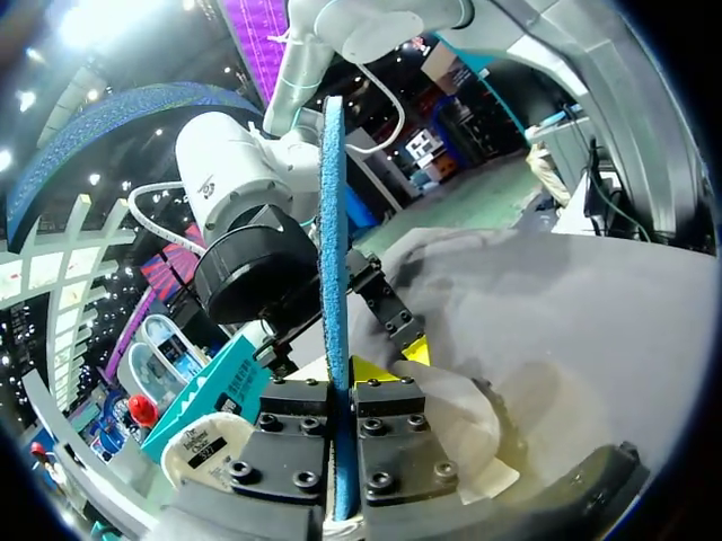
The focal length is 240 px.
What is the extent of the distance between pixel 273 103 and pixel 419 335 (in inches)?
20.45

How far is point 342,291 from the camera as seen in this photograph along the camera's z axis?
0.276 feet

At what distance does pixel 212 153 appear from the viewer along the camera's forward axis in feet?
0.602

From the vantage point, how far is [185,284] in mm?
6365

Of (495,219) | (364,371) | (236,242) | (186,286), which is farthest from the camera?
(186,286)

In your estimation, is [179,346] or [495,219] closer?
[495,219]

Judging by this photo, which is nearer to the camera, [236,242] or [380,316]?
[236,242]

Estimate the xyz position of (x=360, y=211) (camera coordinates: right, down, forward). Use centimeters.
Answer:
(21.4, -160.6, 644.9)

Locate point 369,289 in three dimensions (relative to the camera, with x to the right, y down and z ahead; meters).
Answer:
(0.012, 0.013, 0.164)

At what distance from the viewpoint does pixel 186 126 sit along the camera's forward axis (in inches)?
8.02

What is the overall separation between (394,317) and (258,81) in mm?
6178

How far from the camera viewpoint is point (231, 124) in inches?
8.41

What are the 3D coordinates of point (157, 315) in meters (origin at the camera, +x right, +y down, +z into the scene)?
(-5.096, 1.186, 4.613)

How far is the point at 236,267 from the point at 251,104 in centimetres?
591.3

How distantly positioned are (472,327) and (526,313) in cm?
7.2

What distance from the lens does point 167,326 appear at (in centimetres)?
478.2

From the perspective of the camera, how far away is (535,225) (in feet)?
4.789

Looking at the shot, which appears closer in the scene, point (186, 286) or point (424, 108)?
point (424, 108)

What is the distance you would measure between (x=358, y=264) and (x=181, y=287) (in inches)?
326.44

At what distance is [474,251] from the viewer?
1.313 ft

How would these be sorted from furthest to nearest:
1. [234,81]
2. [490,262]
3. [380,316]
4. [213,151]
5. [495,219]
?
[234,81], [495,219], [490,262], [213,151], [380,316]

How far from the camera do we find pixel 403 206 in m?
6.083

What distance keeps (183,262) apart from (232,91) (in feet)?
17.744
